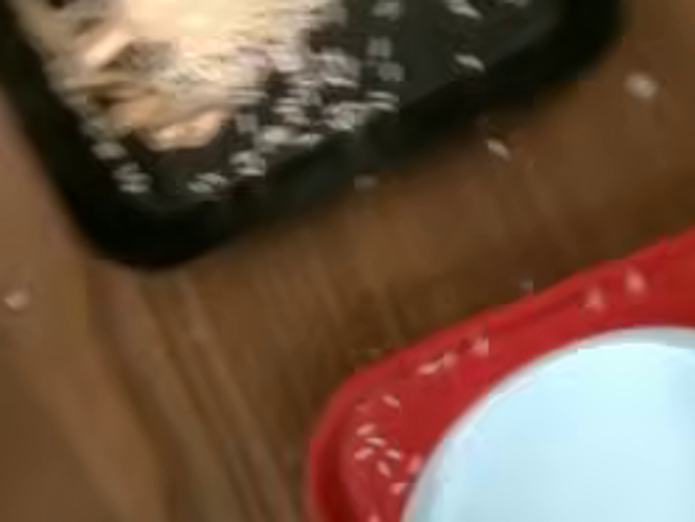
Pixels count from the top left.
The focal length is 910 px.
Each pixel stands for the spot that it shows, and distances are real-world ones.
Question: How much is the distance from the point at (556, 261) to the point at (383, 434)?
Answer: The vector from the point at (556, 261) to the point at (383, 434) has a length of 9.5 centimetres.

Question: How much is the distance from the point at (621, 244) to the point at (333, 26)?
Answer: The vector from the point at (621, 244) to the point at (333, 26) has a length of 13.7 centimetres.

Question: How much is the distance from the point at (149, 512) to the point at (146, 29)?
Answer: The vector from the point at (149, 512) to the point at (146, 29) has a length of 18.3 centimetres.

Question: Would you say the point at (333, 26) lies more than 70 centimetres from where the camera is? True or false?
Answer: False

Question: Please report the distance between the lens and the point at (46, 238).
Answer: The z-distance from the camera to the point at (46, 238) is 33.0 centimetres.

Question: Give me the depth of the point at (383, 434).
Answer: As far as I can tell, the point at (383, 434) is 35.5 centimetres from the camera.

